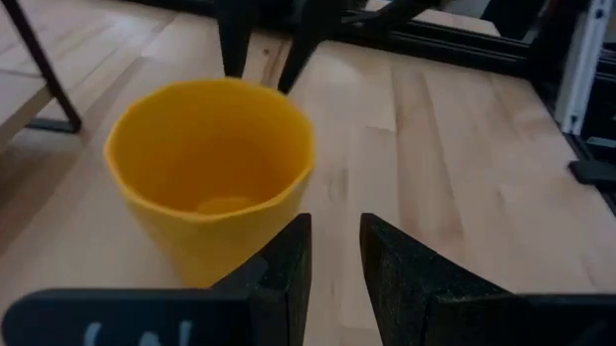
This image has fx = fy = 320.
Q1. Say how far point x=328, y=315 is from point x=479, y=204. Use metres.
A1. 0.162 m.

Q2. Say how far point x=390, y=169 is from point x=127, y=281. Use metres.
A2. 0.210 m.

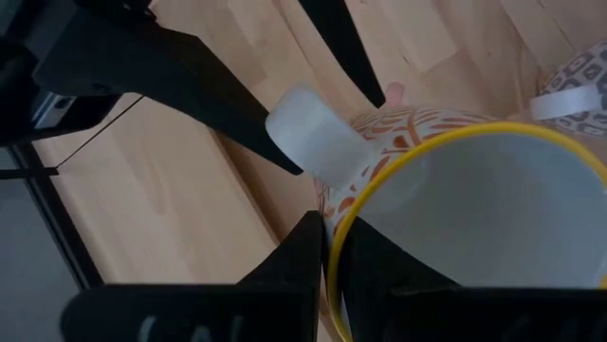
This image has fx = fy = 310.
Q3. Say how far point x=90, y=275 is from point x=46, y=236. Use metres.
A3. 0.087 m.

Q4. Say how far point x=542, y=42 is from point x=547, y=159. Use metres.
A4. 0.255 m.

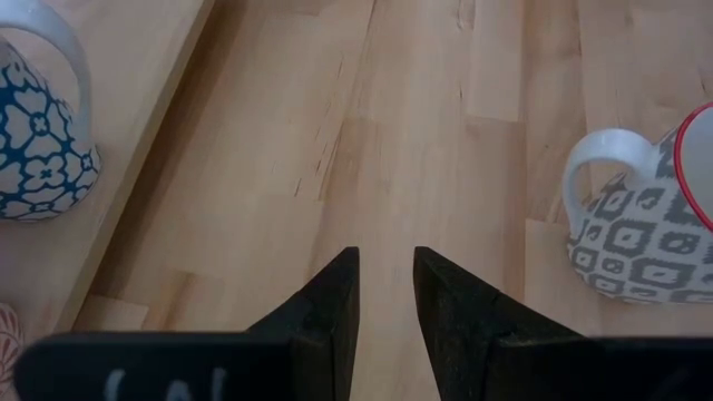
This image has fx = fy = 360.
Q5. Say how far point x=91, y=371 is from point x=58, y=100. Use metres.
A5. 0.195 m.

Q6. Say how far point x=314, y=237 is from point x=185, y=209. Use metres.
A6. 0.092 m.

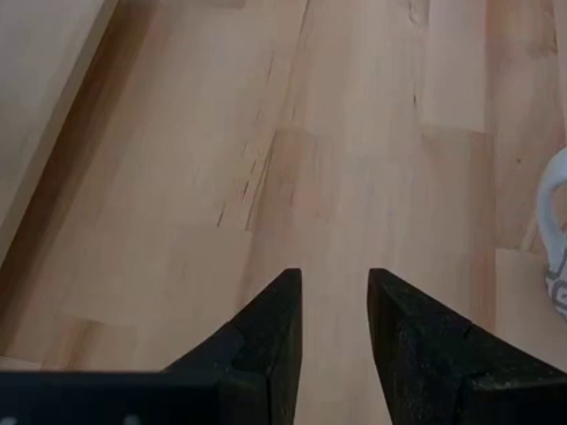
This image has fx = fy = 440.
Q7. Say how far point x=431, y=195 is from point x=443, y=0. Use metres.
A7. 0.169 m.

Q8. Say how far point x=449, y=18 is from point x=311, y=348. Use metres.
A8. 0.258 m.

